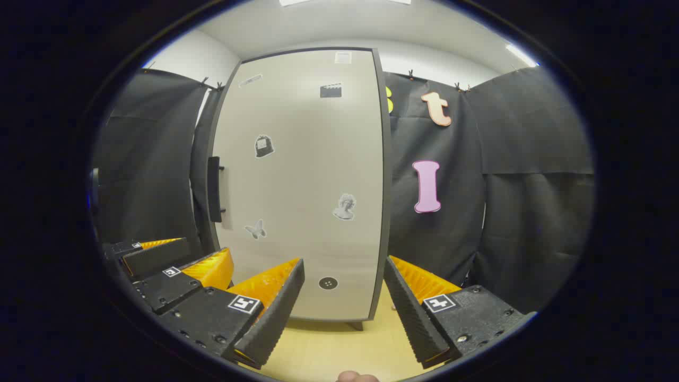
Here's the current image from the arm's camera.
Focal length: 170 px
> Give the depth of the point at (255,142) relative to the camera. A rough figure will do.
about 0.29 m
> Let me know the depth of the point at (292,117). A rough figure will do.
about 0.29 m
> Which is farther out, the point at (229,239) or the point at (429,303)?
the point at (229,239)
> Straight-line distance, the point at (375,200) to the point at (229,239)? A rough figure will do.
about 0.33 m
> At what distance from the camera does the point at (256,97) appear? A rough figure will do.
about 0.28 m
